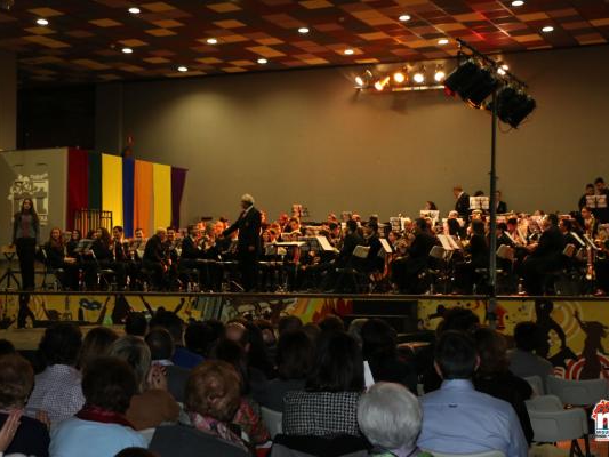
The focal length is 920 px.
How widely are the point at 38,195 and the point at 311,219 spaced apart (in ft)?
19.2

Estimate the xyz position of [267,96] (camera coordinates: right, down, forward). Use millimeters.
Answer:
(-829, -2992, 20873)

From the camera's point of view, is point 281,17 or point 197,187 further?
point 197,187

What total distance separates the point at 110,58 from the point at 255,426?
1681 centimetres

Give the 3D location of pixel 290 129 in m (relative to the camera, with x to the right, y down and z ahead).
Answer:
(-0.31, -2.22, 20.69)

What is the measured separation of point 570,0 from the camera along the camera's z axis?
1486 centimetres

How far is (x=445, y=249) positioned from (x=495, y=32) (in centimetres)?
588

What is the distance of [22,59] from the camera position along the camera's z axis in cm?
1983

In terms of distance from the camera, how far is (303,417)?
12.2ft

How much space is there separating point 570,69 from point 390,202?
458 centimetres

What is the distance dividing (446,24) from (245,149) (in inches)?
252

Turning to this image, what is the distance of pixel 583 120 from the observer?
18.2 meters

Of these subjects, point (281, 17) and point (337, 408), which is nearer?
point (337, 408)

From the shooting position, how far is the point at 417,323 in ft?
35.6

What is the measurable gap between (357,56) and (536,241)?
6739 millimetres

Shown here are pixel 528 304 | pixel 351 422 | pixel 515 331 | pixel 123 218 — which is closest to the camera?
pixel 351 422

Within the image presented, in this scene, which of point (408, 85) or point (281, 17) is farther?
point (408, 85)

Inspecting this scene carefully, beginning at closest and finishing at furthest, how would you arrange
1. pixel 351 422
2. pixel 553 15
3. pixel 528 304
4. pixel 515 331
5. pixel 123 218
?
pixel 351 422, pixel 515 331, pixel 528 304, pixel 553 15, pixel 123 218

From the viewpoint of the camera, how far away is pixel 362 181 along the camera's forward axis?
791 inches

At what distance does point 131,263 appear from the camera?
1575cm

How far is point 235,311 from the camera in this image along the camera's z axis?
1178cm

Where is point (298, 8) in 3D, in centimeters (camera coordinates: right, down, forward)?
(-10, -376, 1575)

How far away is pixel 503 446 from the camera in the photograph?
3.53 meters
